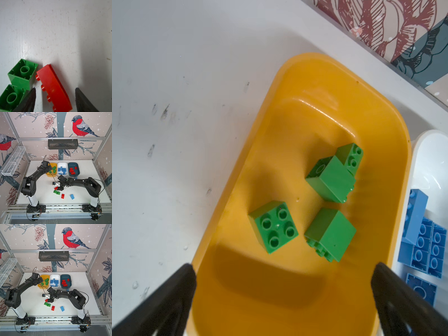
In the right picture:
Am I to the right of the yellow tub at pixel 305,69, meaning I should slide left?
Nope.

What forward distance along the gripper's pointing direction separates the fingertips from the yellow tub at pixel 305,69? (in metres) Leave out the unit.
0.142

